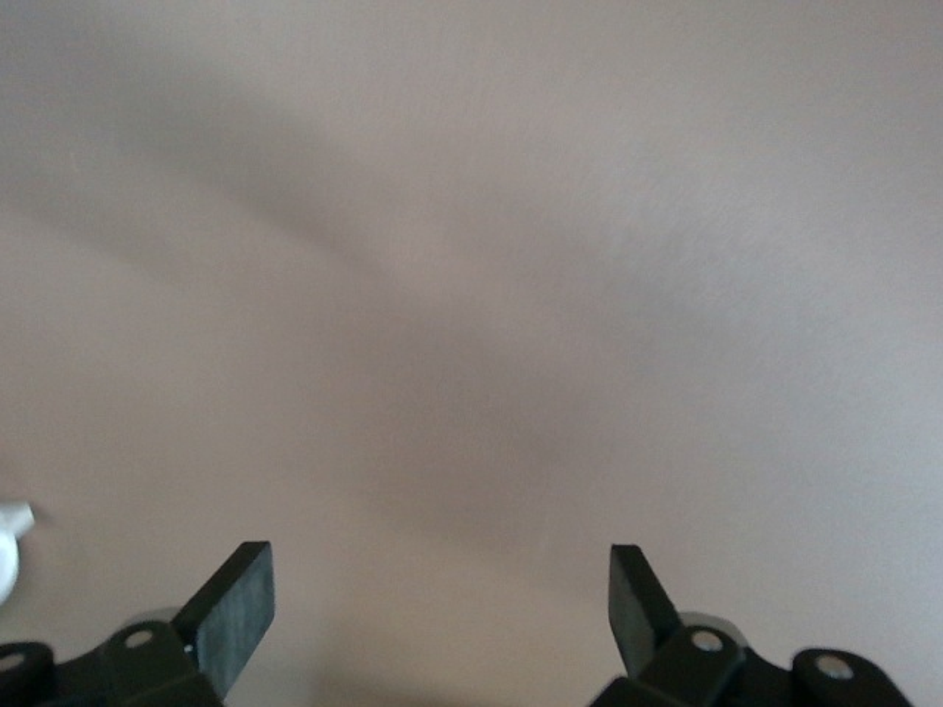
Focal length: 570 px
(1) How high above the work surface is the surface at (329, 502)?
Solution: 0.0 inches.
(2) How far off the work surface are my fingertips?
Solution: 6.4 inches.
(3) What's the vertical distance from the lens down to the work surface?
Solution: 11.0 inches.
